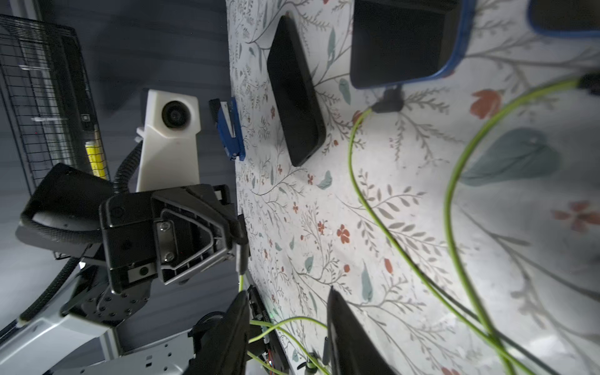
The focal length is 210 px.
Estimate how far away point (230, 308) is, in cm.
8.1
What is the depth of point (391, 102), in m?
0.127
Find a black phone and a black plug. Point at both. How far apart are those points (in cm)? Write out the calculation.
Black phone: at (301, 116), depth ≈ 22.0 cm
Black plug: at (392, 102), depth ≈ 12.7 cm
Offset in the image plane ≈ 5.5 cm
Depth offset = 22.0 − 12.7 = 9.3 cm
Straight-line distance = √(offset in the image plane² + depth offset²) = √(5.5² + 9.3²) = 10.8 cm
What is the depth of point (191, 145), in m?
0.179
